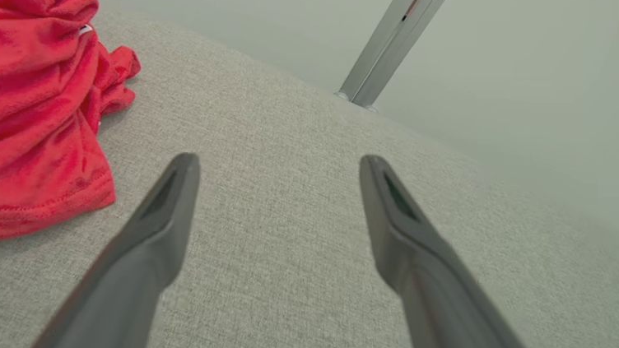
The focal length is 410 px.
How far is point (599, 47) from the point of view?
0.699 m

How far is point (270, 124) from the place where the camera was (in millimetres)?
336

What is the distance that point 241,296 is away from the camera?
0.701 feet

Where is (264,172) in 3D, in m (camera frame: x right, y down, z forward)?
(-0.033, -0.001, 0.288)

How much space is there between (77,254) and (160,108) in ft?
0.442

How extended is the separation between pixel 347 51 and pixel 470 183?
0.393m

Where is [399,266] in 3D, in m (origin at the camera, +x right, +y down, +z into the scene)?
(0.018, 0.018, 0.084)

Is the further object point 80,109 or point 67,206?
point 80,109

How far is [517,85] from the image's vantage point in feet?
2.459

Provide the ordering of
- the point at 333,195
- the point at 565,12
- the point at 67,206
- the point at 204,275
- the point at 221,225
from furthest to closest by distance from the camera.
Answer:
the point at 565,12 > the point at 333,195 > the point at 221,225 > the point at 204,275 > the point at 67,206

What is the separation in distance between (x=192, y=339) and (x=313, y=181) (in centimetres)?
14.9

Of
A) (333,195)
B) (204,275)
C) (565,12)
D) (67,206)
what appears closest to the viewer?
(67,206)

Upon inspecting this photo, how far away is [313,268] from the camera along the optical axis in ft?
0.813

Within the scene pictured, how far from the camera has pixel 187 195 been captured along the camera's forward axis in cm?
9.2

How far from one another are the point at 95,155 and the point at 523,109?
0.774m

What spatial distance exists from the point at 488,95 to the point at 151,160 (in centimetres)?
68.3

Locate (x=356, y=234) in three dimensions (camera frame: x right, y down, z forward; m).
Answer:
(0.032, 0.041, 0.286)

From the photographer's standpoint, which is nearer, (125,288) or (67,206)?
(125,288)

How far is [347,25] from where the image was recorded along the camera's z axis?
0.700 metres

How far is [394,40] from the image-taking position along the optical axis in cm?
71.3

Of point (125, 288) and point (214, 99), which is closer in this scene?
point (125, 288)

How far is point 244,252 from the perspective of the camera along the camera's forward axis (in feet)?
0.764

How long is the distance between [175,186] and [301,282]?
0.525ft
